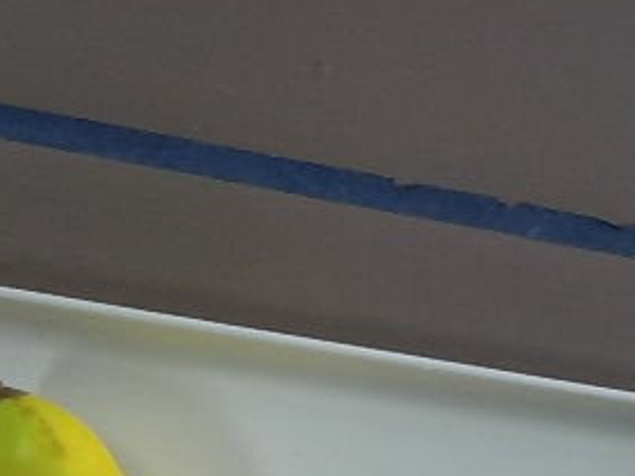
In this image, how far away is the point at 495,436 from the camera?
0.296m

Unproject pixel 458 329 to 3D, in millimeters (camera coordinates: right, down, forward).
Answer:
(41, 26, 303)

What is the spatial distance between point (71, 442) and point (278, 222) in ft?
0.275

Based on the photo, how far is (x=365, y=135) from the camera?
0.313 meters

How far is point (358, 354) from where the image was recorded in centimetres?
29.4

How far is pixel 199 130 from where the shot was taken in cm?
31.4

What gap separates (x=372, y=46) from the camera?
1.038 ft

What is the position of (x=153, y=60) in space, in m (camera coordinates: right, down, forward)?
(-0.047, -0.051, 0.317)

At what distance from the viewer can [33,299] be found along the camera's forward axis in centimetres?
29.8

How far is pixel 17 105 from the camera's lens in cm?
31.6

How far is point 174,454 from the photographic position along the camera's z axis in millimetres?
298

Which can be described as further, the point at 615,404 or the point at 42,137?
the point at 42,137

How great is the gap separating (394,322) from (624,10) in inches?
4.64

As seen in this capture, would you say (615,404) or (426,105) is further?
(426,105)

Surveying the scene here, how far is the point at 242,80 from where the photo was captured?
1.036ft

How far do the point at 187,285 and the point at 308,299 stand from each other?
1.34 inches

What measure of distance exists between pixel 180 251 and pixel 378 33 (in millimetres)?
86

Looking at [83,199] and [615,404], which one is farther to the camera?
[83,199]

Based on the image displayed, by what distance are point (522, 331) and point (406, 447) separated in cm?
4.8

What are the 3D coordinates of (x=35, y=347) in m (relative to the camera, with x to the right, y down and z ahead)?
(-0.077, 0.031, 0.304)
